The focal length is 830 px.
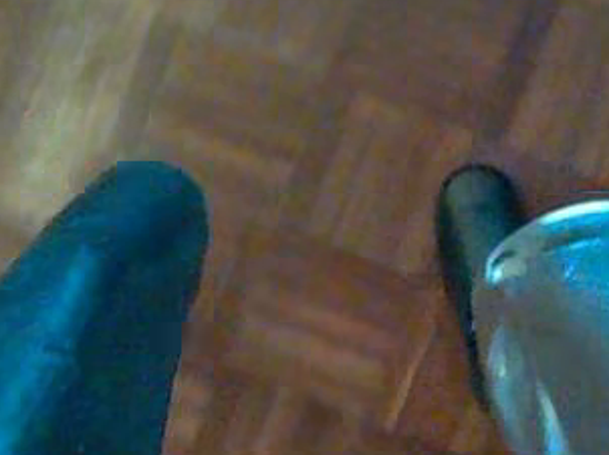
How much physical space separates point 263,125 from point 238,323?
0.163 m

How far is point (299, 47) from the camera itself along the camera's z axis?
63.6cm

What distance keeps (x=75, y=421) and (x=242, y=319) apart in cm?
62.1

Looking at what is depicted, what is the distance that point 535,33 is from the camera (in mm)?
610

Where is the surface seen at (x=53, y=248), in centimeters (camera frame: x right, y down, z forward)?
(-2.2, 0.2, 7.6)

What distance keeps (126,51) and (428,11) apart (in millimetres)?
241

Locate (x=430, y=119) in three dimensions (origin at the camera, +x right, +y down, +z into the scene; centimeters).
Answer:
(9.9, -8.5, 63.4)

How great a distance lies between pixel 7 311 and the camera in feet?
0.227

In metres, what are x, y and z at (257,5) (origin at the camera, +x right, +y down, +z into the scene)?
(-0.037, -0.174, 0.635)

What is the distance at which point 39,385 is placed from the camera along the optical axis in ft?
0.211

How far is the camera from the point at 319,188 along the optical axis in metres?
0.656

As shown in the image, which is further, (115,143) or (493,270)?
(115,143)

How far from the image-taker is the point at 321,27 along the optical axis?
2.069 feet

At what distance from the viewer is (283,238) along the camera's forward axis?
66.8 centimetres

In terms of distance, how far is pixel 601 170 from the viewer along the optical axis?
620mm

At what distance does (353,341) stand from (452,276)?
0.359ft

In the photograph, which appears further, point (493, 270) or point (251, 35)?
point (251, 35)

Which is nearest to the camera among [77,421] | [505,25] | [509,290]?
[77,421]

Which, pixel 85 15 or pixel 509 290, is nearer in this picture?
pixel 509 290

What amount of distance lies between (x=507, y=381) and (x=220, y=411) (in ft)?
1.314

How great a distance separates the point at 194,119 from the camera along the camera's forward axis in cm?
66.0

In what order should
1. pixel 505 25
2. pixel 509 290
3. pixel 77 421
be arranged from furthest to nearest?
1. pixel 505 25
2. pixel 509 290
3. pixel 77 421

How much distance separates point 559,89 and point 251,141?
0.814 ft
